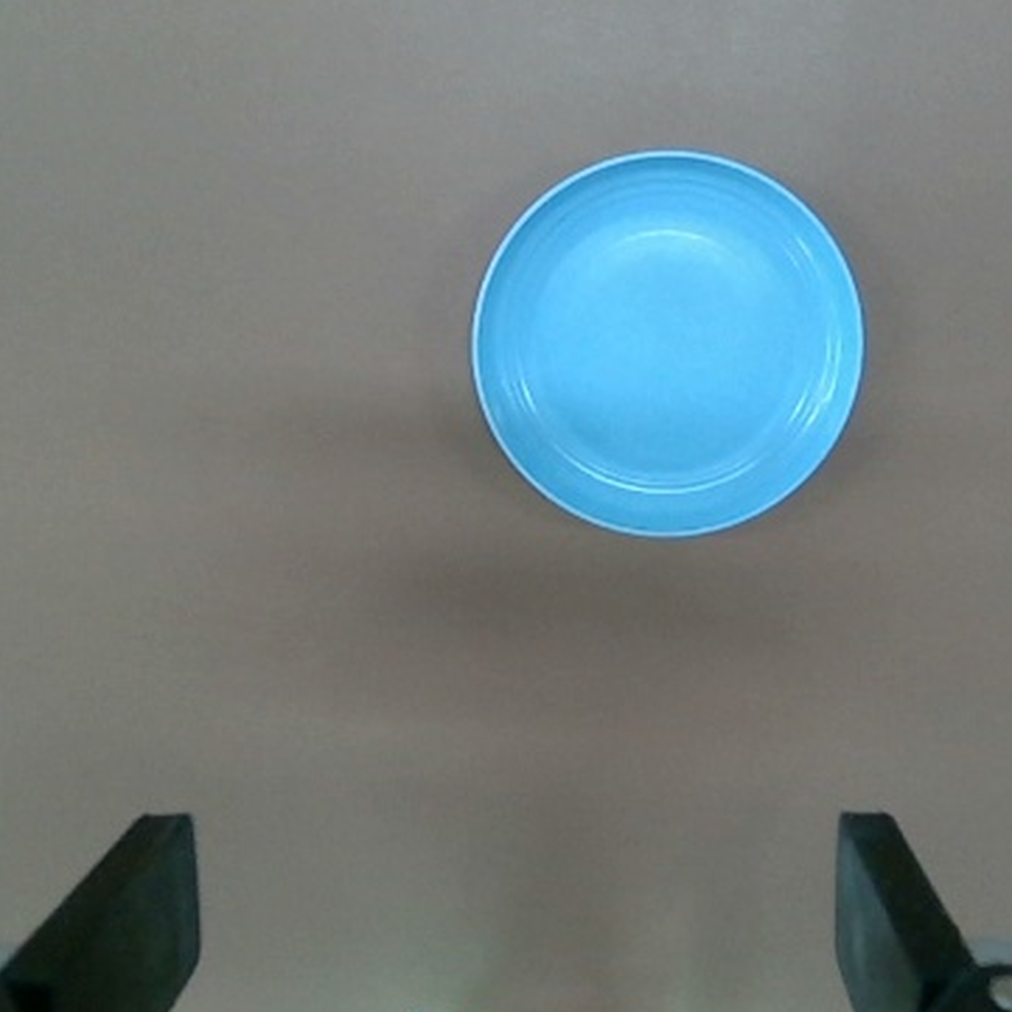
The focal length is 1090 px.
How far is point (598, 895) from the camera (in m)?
0.65
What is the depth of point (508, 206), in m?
0.56
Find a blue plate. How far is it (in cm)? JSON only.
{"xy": [671, 304], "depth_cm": 56.4}
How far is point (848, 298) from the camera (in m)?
0.54
